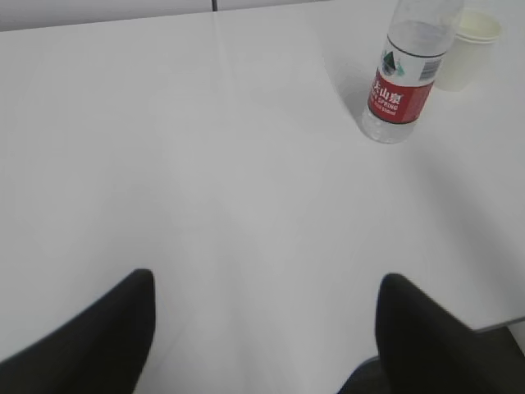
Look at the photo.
Relative to my fingers, the bottle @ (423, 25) is on my right.
The forward distance from the fingertips along the gripper's pointing direction to the bottle is 29.0cm.
